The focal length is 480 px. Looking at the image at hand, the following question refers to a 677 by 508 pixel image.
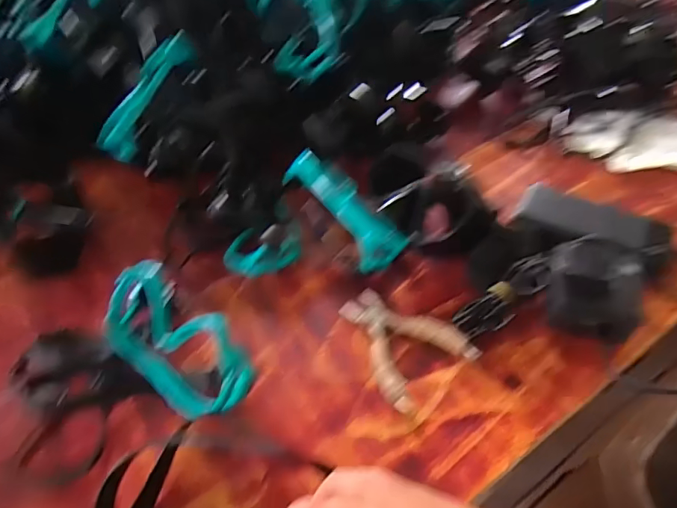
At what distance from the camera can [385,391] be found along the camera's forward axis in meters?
0.415

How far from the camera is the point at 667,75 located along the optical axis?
70.2 cm

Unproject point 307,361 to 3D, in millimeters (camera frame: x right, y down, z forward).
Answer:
(-29, 102, 451)

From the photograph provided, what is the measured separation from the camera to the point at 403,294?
1.646 feet

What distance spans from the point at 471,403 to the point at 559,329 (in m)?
0.111

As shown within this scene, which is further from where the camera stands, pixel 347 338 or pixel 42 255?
pixel 42 255

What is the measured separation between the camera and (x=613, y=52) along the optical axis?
2.338 feet

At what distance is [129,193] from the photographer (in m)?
0.597

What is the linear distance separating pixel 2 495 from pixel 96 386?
10.1 cm

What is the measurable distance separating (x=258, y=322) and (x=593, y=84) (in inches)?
24.21

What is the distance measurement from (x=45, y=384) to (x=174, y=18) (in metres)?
0.520

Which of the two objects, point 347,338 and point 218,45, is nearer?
point 347,338

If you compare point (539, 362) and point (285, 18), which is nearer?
point (539, 362)

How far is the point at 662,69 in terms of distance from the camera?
27.81 inches

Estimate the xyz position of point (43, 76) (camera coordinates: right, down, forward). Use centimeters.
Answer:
(-41.0, -24.7, 66.4)

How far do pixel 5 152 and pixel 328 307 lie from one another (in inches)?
17.43

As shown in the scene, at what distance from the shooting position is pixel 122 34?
2.203 ft

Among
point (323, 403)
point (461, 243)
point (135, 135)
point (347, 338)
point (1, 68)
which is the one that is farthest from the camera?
point (1, 68)

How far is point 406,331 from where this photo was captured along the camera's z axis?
459mm

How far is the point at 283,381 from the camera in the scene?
1.428 ft

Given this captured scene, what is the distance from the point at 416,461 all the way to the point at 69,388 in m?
0.312

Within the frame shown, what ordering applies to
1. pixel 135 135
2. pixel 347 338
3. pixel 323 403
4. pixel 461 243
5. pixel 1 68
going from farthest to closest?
pixel 1 68 > pixel 135 135 > pixel 461 243 > pixel 347 338 > pixel 323 403

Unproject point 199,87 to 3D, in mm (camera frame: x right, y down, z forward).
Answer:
(-180, -215, 617)
